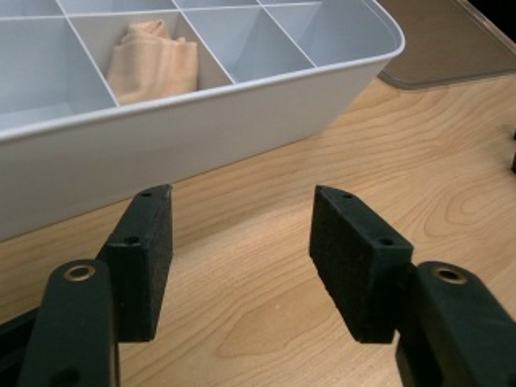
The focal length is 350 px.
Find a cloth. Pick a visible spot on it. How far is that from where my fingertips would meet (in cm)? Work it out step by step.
Where the fingertips would meet: at (239, 217), depth ≈ 11.4 cm
Cloth: at (152, 62), depth ≈ 17.0 cm
Forward = object depth - fingertip depth = 17.0 - 11.4 = 5.6 cm
Right of the fingertips ≈ -3.8 cm
Down from the fingertips ≈ -7.2 cm
Total distance = √(forward² + right² + down²) = √(5.6² + (-3.8)² + (-7.2)²) = 9.9 cm
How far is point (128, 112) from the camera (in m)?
0.12
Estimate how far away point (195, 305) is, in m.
0.17
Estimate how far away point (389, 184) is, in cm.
25.7
